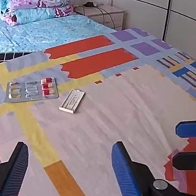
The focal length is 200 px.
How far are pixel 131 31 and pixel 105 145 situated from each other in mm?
438

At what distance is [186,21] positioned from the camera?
5.531 feet

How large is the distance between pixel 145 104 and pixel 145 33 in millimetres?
338

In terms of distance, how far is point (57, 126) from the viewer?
0.284 m

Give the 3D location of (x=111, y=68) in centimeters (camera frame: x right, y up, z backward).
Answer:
(2.9, 6.3, -41.6)

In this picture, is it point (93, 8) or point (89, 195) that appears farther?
point (93, 8)

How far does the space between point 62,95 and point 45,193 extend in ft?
0.581

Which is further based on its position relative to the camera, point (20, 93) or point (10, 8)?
point (10, 8)

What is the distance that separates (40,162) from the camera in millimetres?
234

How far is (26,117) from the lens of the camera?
28.9 cm

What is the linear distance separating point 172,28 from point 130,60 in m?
1.684

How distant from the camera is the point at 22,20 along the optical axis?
1.370 meters

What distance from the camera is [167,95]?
366 mm

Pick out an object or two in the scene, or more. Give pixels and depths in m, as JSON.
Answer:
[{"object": "small flat box", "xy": [71, 100], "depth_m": 0.326}, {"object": "bed", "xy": [83, 167], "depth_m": 0.238}]

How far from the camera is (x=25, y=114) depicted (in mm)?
293

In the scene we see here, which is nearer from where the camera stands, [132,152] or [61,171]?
[61,171]

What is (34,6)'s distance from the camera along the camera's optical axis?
138.4 centimetres

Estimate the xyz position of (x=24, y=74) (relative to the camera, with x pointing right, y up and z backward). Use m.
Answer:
(-0.148, 0.048, -0.374)
